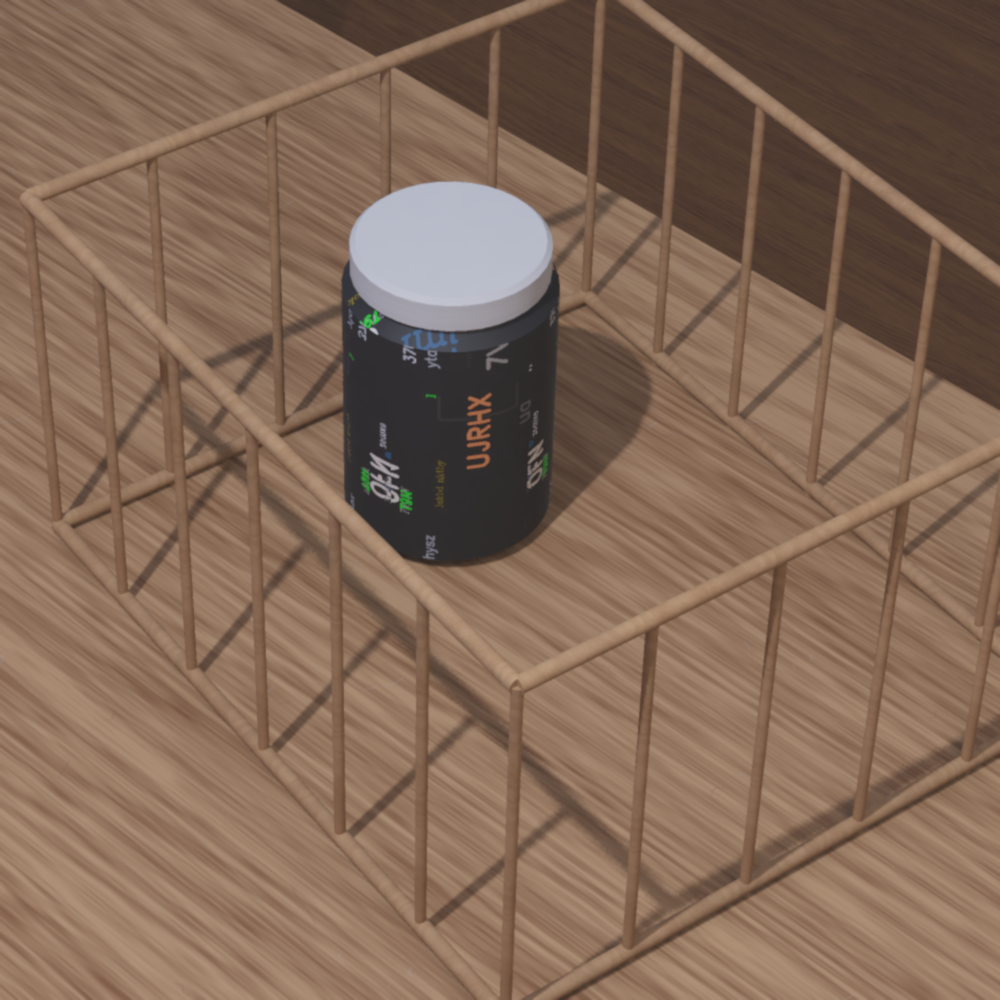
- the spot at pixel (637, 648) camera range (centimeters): 114.0
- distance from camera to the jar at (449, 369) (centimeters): 110.3
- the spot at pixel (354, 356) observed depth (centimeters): 112.4
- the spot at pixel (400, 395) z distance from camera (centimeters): 111.6
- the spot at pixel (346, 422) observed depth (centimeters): 115.6
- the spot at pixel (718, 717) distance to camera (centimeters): 111.5
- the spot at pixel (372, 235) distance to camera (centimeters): 111.4
